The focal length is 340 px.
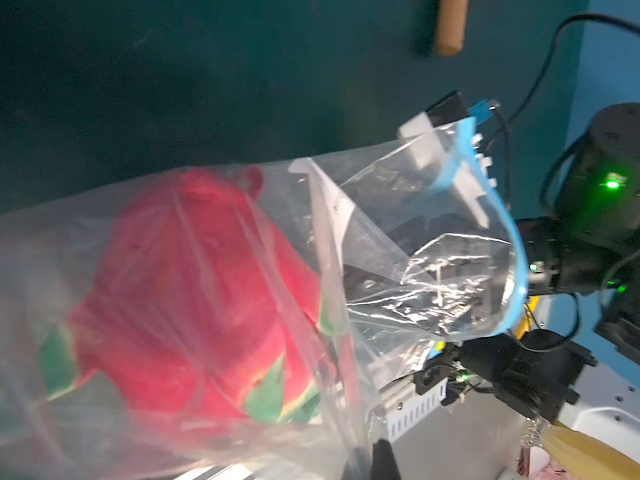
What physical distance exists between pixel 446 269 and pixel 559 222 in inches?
4.17

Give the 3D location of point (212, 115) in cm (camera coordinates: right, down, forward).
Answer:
(-6.3, -6.9, 21.9)

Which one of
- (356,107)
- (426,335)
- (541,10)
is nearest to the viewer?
(426,335)

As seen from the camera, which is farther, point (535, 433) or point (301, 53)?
point (535, 433)

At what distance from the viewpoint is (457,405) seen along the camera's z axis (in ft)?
1.611

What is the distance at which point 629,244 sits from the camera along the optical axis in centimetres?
18.1

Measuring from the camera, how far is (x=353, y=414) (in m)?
0.104

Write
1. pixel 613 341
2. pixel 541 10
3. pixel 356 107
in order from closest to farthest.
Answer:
pixel 613 341, pixel 356 107, pixel 541 10

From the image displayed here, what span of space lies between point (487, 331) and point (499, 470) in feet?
2.426

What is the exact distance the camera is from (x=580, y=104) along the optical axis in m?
0.487

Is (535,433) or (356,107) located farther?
(535,433)

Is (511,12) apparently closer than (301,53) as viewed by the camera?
No

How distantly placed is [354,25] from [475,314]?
0.211 meters

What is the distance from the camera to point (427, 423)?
0.455m

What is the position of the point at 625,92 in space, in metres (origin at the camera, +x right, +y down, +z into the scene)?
(0.448, -0.203, 0.449)

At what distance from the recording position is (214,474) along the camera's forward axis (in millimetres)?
276

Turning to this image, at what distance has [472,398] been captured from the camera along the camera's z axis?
0.520 m

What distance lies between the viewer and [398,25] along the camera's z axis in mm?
276

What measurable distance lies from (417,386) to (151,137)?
372 millimetres

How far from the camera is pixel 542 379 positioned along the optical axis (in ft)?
1.115

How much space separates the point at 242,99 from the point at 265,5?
2.14 inches

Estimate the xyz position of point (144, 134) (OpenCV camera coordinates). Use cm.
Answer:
(-9.3, -5.3, 20.4)

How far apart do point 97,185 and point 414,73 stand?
247 mm
